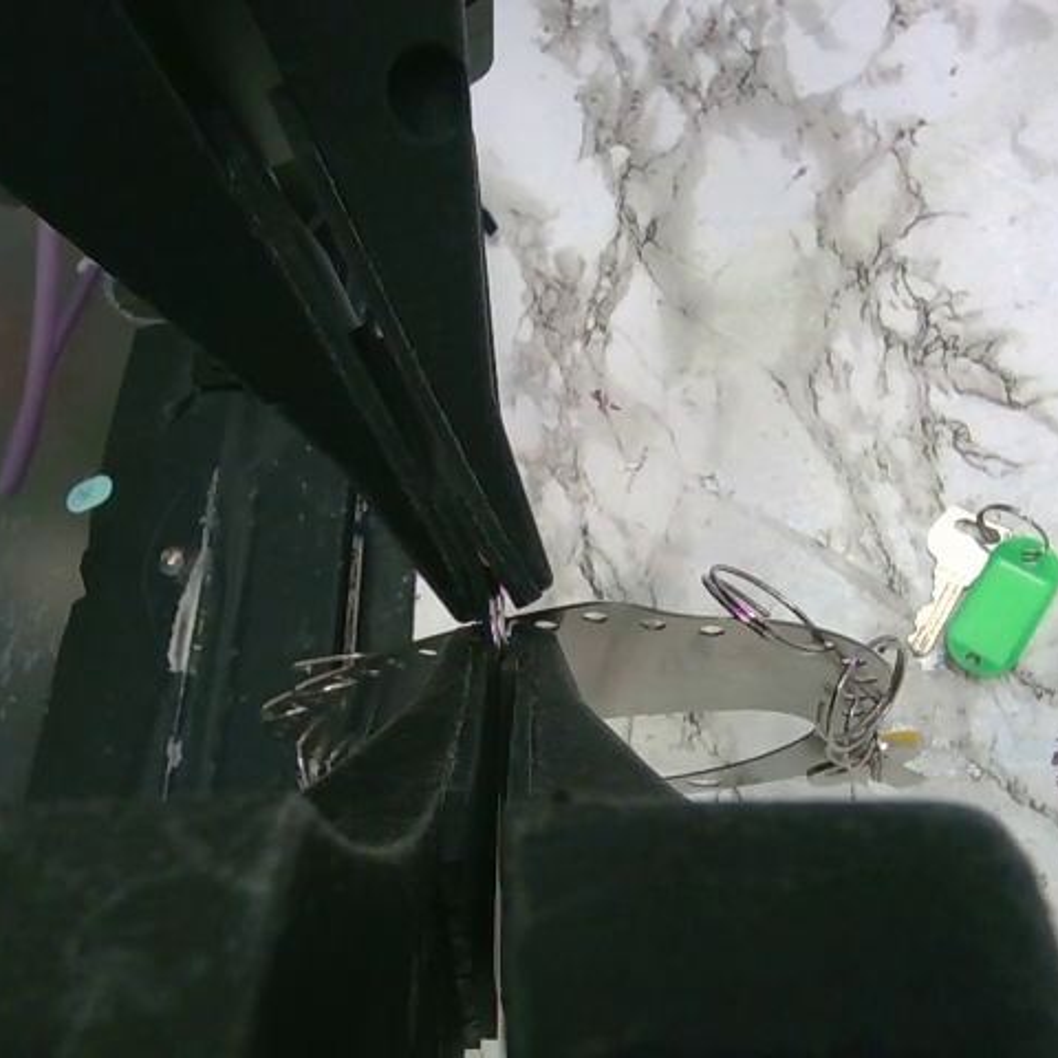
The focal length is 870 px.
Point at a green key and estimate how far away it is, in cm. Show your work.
Pixel: (990, 629)
Edges: (970, 587), (1036, 625)
Size in the image = √((1036 − 970)² + (625 − 587)²) = 76 px
Real size ≈ 2.2 cm
Distance = focal length × real size / size in the image = 870 × 2.2 / 76 = 25.2 cm
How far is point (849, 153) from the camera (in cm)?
36.9
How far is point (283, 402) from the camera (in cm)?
9.8
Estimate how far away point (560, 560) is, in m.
0.32
